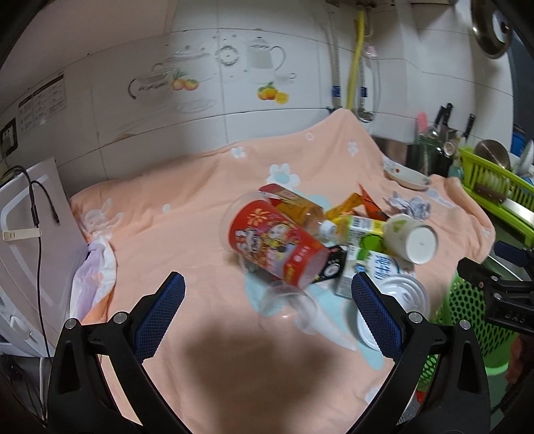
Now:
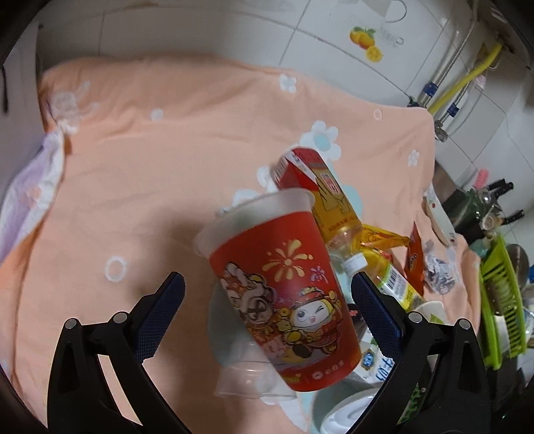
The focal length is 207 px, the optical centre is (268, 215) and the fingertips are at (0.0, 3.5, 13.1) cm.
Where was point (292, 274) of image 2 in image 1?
[261, 220]
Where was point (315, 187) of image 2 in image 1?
[280, 201]
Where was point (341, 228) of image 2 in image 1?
[306, 213]
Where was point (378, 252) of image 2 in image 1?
[343, 215]
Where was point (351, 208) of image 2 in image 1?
[307, 200]
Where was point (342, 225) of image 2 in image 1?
[305, 211]
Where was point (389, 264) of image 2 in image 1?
[352, 216]
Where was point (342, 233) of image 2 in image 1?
[308, 215]
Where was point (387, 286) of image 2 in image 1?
[353, 226]
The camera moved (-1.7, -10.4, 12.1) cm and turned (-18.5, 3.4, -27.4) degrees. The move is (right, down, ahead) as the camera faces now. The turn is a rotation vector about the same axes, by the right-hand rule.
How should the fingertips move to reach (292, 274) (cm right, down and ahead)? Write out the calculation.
Match in image 1: (261, 220)
Lens distortion: small
Corrected for the turn = (261, 220) rotated by (18.5, -3.4, 27.4) degrees = (263, 147)
Shift in y = 147 - 274 = -127 px
Pixels from centre = 147 - 215 = -68 px
Depth = (focal length * move down - pixels from centre * move ahead) / shift = (207 * (-10.4) - (-68) * 12.1) / (-127) = (-2152.8 - (-822.8)) / (-127) = -1330 / (-127) = 10.5 cm
Right of the camera = (x - centre x) * depth / focal length = (292 - 268) * 10.5 / 207 = 1.2 cm
Down from the camera = (y - centre y) * depth / focal length = (274 - 215) * 10.5 / 207 = 3.0 cm
From the fingertips = (right, down, depth) - fingertips = (1.2, 3.0, 10.5) - (0.0, 3.5, 13.1) = (1.2, -0.5, -2.6) cm
Is that point where the fingertips would close? maybe
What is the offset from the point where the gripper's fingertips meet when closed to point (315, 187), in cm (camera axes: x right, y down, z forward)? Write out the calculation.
Match in image 1: (280, 201)
Lens distortion: small
Corrected for the turn = (280, 201) rotated by (18.5, -3.4, 27.4) degrees = (290, 138)
Shift in y = 138 - 187 = -49 px
Pixels from centre = 138 - 215 = -77 px
Depth = (focal length * move down - pixels from centre * move ahead) / shift = (207 * (-10.4) - (-77) * 12.1) / (-49) = (-2152.8 - (-931.7)) / (-49) = -1221.1 / (-49) = 24.9 cm
Right of the camera ≈ 5.8 cm
Down from the camera ≈ -3.5 cm
From the fingertips = (right, down, depth) - fingertips = (5.8, -3.5, 24.9) - (0.0, 3.5, 13.1) = (5.8, -7.0, 11.8) cm
Is that point where the fingertips would close? no
